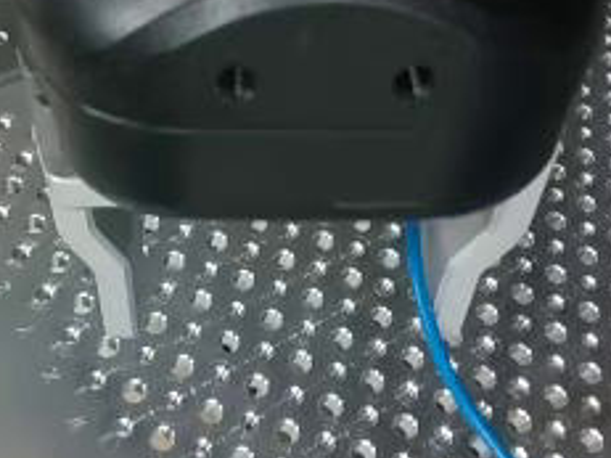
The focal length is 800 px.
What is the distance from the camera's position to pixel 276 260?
324 mm

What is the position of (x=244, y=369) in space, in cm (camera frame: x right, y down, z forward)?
(-2.2, 5.2, 29.3)

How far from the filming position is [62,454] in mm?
260

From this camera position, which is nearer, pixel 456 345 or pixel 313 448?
pixel 313 448

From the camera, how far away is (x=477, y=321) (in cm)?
32.9

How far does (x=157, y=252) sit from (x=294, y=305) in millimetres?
58

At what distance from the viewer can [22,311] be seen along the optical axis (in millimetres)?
285

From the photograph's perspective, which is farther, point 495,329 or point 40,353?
point 495,329

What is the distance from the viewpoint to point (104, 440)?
0.27 m

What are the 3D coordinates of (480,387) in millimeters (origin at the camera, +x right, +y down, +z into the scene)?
(66, 61, 313)

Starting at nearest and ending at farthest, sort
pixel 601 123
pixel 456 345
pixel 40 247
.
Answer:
pixel 40 247, pixel 456 345, pixel 601 123

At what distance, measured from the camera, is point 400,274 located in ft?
1.09

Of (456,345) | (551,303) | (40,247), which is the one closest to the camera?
(40,247)

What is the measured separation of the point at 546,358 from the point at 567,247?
0.06m

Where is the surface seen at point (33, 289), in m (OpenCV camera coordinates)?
(-0.101, 0.022, 0.290)

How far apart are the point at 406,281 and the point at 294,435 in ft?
0.27

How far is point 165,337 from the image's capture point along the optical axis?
0.961ft

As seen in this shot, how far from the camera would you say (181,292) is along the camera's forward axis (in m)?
0.30

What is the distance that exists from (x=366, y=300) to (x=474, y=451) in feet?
0.23

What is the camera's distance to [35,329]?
282 mm

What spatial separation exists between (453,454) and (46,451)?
145 mm

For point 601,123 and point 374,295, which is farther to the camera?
point 601,123

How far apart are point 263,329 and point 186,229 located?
0.05 m
